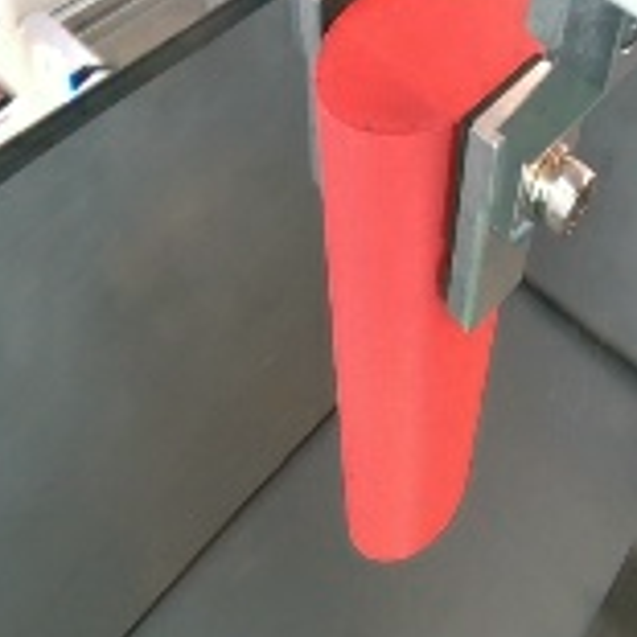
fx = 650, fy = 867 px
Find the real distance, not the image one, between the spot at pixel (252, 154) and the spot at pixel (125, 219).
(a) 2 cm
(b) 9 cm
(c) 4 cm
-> b
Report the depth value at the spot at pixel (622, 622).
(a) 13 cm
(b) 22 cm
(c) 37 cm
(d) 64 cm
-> c
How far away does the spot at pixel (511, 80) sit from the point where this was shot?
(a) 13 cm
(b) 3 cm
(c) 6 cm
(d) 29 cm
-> a
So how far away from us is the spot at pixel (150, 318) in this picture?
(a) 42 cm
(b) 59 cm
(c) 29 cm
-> a
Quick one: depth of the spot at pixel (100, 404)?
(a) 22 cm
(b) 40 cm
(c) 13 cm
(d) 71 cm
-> b
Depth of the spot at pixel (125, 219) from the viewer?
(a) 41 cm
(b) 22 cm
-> a
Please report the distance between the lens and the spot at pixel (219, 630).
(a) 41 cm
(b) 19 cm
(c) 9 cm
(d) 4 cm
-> a
